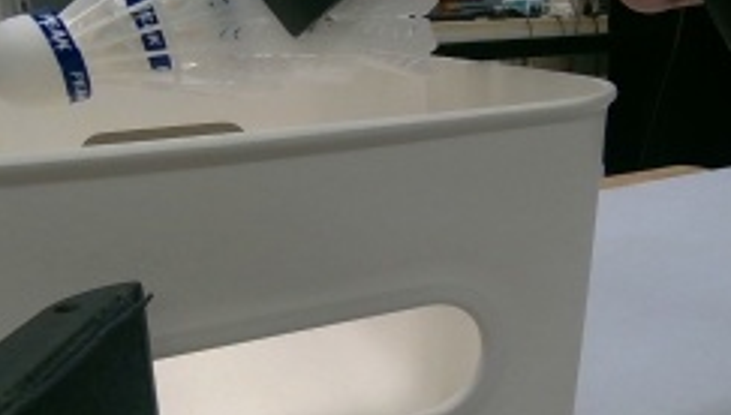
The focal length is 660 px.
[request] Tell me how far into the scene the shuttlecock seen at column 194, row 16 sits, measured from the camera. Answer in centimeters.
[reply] The shuttlecock seen at column 194, row 16 sits about 19.8 centimeters away.
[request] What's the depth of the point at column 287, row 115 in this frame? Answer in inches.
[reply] Maybe 14.2 inches.
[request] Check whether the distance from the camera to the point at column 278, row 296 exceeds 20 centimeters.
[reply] no
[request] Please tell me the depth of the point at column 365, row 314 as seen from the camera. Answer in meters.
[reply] 0.123 meters or so.
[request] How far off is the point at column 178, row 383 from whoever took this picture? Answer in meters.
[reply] Roughly 0.301 meters from the viewpoint.
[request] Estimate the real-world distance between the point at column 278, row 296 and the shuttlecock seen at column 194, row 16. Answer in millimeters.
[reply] Roughly 114 millimeters in a straight line.
